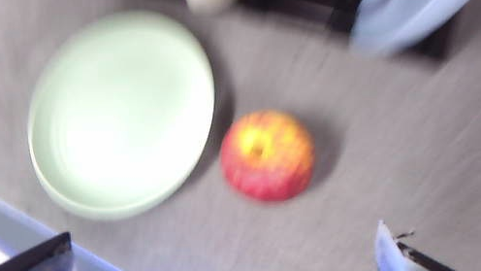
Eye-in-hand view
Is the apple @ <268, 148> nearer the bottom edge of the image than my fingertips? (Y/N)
N.
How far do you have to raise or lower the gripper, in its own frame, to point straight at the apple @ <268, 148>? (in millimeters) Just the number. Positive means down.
+39
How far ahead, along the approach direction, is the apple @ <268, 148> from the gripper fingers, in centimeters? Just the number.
19.7
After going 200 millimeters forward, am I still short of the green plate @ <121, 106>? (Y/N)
Y.
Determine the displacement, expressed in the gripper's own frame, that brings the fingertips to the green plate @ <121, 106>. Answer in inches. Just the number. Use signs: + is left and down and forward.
+4.4, +1.6, +13.0
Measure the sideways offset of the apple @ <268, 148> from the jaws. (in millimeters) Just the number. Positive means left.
-30
